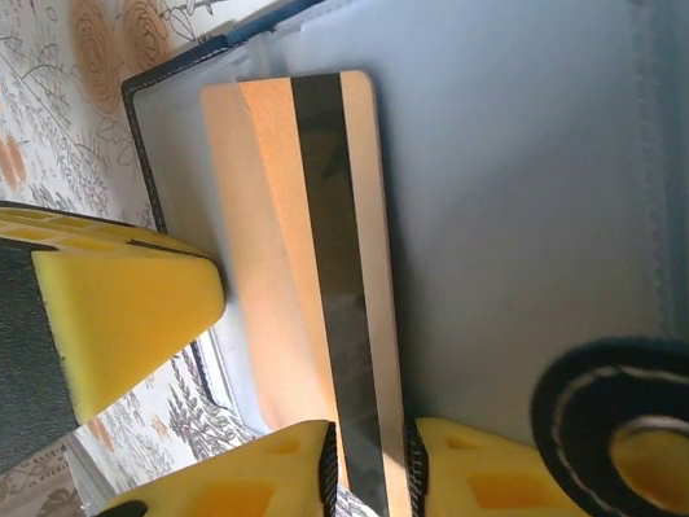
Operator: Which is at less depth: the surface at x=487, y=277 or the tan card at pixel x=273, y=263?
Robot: the surface at x=487, y=277
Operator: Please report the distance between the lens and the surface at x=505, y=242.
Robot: 72mm
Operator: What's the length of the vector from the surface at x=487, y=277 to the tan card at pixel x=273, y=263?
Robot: 44mm
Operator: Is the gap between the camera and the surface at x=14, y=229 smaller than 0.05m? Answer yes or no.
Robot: no
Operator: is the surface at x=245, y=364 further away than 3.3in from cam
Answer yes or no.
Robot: yes
